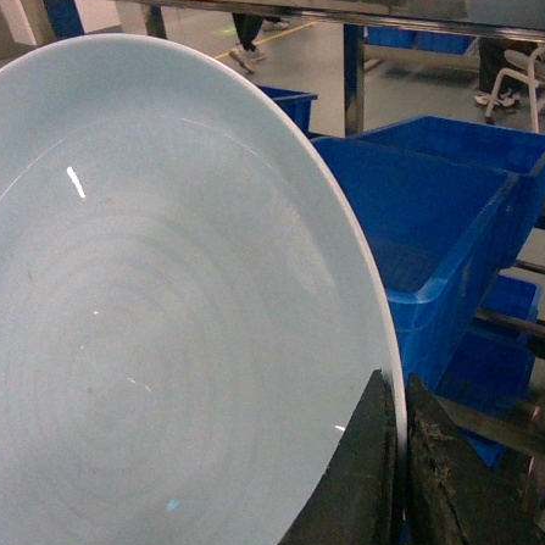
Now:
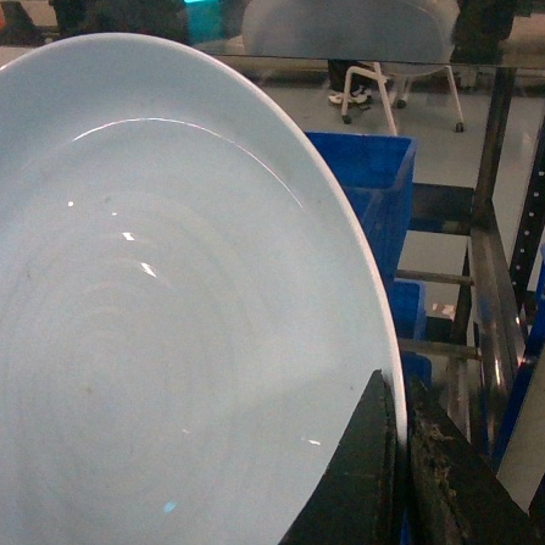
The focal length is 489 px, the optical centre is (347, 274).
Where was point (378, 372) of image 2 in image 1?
on the gripper
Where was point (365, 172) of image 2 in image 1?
[502, 166]
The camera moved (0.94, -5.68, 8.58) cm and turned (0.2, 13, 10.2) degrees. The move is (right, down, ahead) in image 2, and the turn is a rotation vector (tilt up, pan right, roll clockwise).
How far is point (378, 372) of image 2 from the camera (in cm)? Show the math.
Same point in image 1: it moves with the camera, so can't triangulate
Depth by eye ≈ 8.9 cm
